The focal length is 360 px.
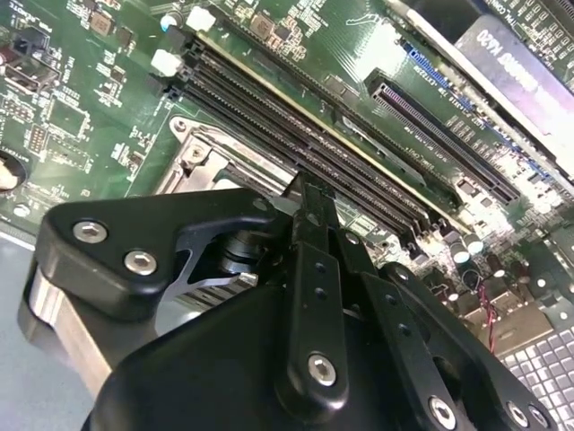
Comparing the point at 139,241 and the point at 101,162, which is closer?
the point at 139,241

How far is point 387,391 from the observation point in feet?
0.24

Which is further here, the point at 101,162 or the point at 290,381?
the point at 101,162

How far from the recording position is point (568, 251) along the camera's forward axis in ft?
0.60

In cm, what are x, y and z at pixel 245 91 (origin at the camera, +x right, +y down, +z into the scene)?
(-1.7, -5.2, 15.3)

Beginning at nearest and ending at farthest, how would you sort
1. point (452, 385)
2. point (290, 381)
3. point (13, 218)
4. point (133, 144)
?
point (290, 381) → point (452, 385) → point (133, 144) → point (13, 218)

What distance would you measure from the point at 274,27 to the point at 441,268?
16.3 cm

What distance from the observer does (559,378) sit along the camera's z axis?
175 millimetres

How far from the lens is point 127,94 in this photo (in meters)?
0.16

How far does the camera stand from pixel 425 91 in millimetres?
151

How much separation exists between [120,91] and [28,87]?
0.04 metres

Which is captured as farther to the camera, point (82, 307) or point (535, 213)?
point (535, 213)

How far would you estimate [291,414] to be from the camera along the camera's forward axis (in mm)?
61

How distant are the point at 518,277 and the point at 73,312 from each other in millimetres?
219

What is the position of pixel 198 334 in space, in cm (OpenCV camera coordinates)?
(-1.7, 2.3, 6.8)

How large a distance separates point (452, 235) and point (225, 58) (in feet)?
0.44

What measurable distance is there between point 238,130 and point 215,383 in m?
0.12

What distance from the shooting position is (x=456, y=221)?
0.17 m

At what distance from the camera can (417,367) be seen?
2.93 inches

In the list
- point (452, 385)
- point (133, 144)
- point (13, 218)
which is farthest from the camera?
point (13, 218)

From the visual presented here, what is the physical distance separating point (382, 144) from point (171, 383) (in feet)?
0.46

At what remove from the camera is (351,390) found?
71 mm

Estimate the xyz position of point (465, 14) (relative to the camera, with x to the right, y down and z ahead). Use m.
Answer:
(0.038, -0.042, 0.074)
